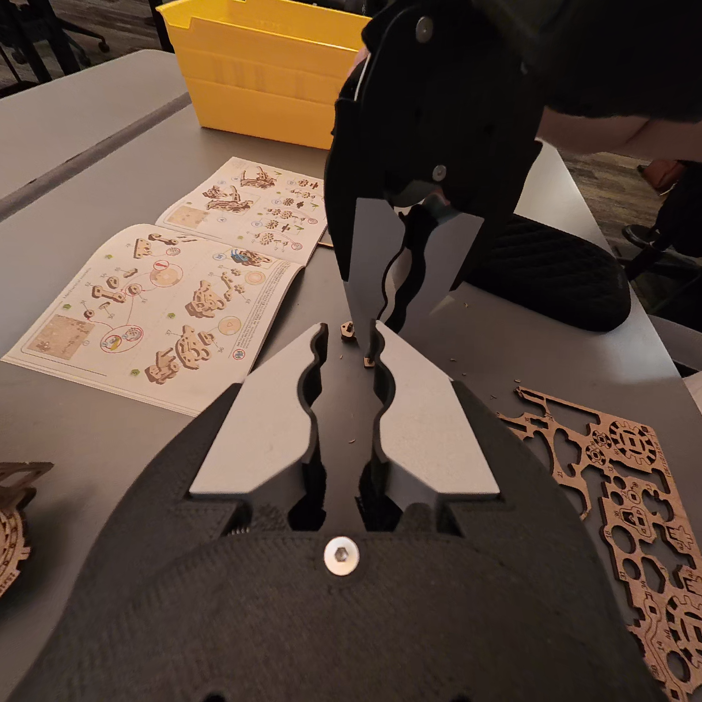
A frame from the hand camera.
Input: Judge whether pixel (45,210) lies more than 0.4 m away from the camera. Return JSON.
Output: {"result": false}
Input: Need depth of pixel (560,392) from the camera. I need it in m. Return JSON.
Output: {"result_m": 0.220}
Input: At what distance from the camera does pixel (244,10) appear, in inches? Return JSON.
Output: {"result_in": 16.8}
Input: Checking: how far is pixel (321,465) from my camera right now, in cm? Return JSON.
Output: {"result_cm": 16.5}
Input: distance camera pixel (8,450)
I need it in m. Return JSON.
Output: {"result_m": 0.151}
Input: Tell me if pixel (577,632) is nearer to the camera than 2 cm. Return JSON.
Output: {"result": false}
